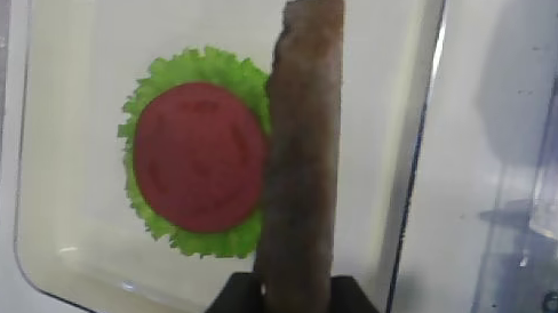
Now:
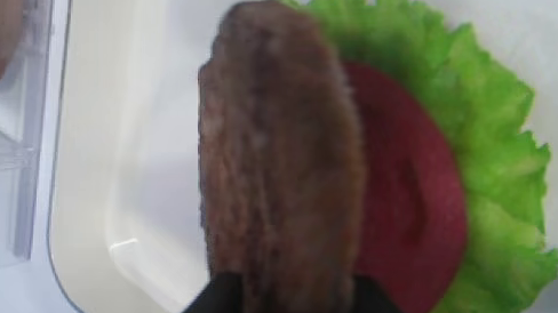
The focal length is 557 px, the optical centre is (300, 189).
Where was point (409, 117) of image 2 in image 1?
[227, 103]
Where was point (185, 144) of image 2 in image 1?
[109, 162]
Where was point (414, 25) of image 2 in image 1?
[223, 62]
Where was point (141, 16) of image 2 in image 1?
[71, 89]
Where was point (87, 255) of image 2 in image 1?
[43, 257]
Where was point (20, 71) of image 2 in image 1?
out of view
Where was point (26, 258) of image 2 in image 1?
out of view
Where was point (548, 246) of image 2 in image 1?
hidden
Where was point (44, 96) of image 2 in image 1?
out of view
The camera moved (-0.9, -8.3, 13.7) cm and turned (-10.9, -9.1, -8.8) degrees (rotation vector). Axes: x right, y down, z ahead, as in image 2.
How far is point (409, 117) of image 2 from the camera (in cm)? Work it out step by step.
In image 1: (227, 103)
Lens distortion: small
Corrected for the turn = (227, 103) rotated by (10.9, 9.1, 8.8) degrees = (337, -13)
Disparity in y = -13 − 117 = -130 px
Pixels from centre = -13 − 189 = -202 px
Depth = (focal length × move down − pixels from centre × move ahead) ÷ disparity = (557 × (-8.3) − (-202) × 13.7) ÷ (-130) = (-4623.1 − (-2767.4)) ÷ (-130) = -1855.7 ÷ (-130) = 14.3 cm
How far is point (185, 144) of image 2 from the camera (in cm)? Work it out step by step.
In image 1: (109, 162)
Lens distortion: small
Corrected for the turn = (109, 162) rotated by (10.9, 9.1, 8.8) degrees = (213, 35)
Disparity in y = 35 − 144 = -109 px
Pixels from centre = 35 − 189 = -154 px
Depth = (focal length × move down − pixels from centre × move ahead) ÷ disparity = (557 × (-8.3) − (-154) × 13.7) ÷ (-109) = (-4623.1 − (-2109.8)) ÷ (-109) = -2513.3 ÷ (-109) = 23.1 cm
